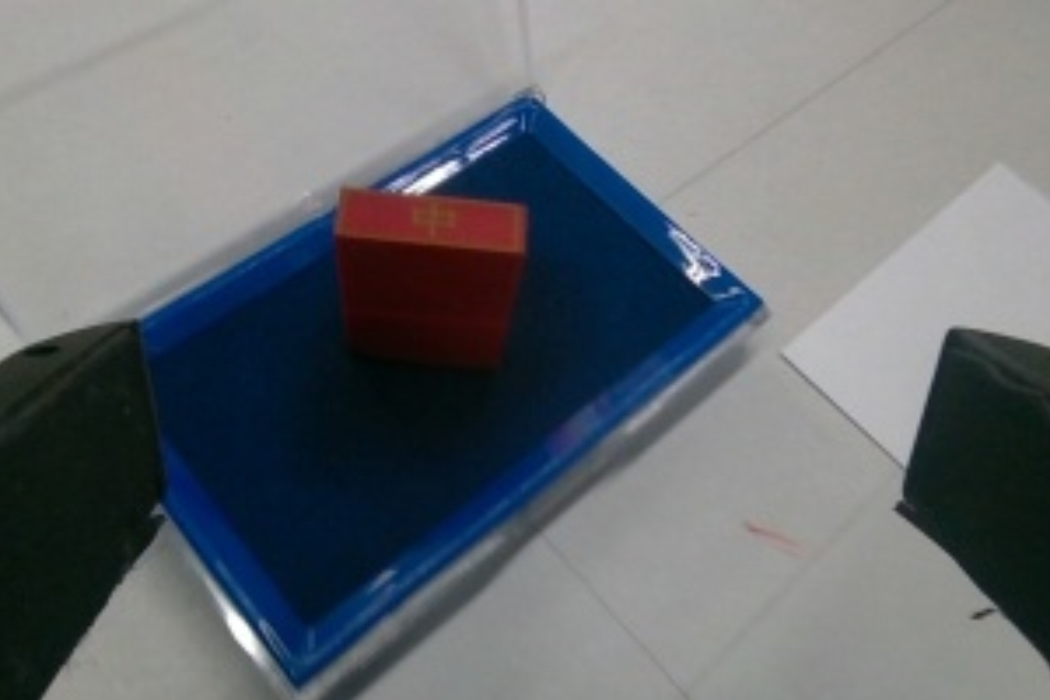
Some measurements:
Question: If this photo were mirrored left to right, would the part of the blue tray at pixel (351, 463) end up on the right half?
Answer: yes

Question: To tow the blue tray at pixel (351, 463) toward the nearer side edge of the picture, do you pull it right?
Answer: no

